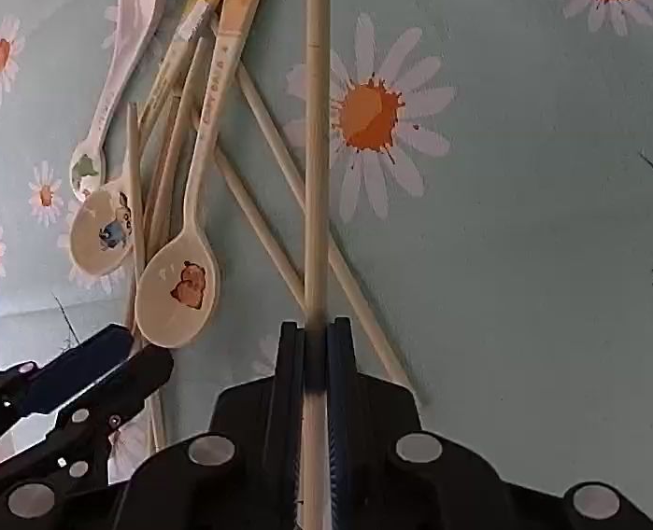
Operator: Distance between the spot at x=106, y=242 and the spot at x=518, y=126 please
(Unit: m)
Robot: 0.190
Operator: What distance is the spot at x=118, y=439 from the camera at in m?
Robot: 0.280
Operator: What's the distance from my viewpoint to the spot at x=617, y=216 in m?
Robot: 0.150
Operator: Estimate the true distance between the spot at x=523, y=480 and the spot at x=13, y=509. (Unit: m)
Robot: 0.156
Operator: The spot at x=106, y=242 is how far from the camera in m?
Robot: 0.258
